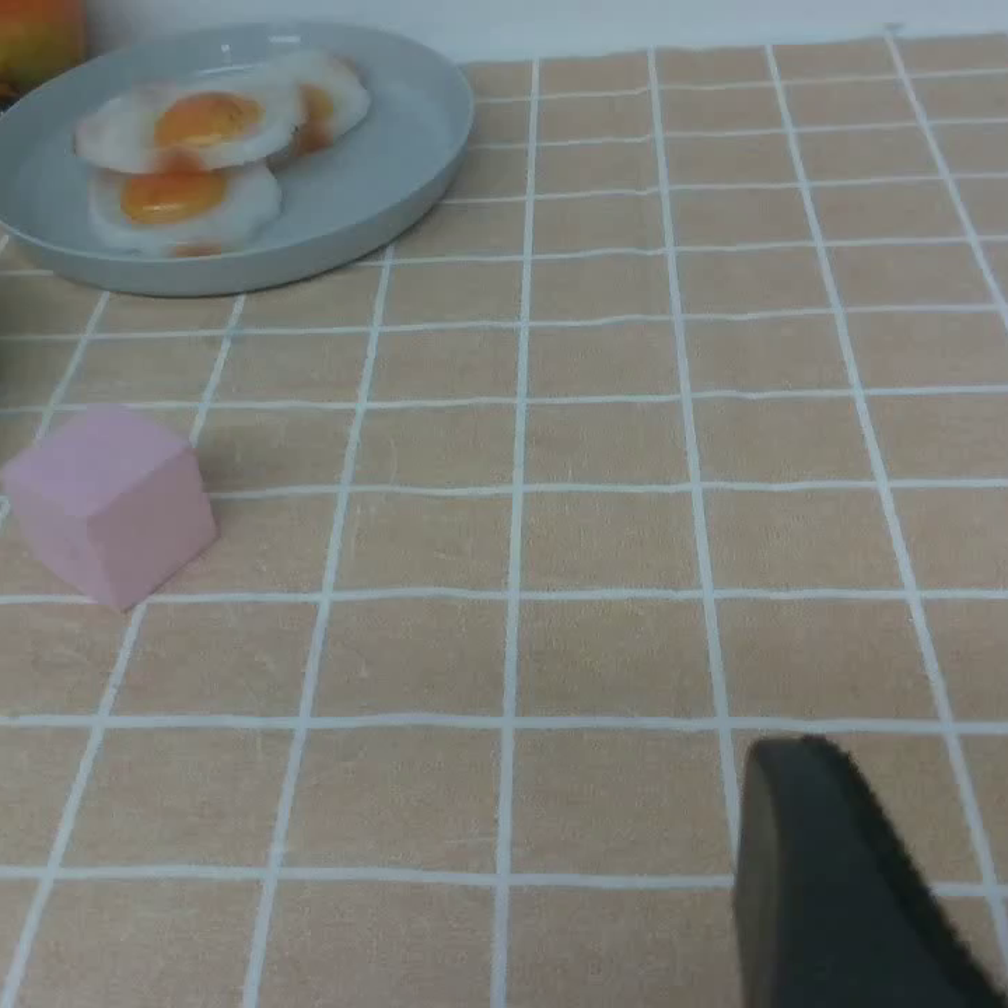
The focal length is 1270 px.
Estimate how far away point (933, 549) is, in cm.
31.4
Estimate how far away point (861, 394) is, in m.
0.361
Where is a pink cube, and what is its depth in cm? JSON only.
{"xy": [104, 485], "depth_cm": 31.0}
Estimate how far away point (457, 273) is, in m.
0.428
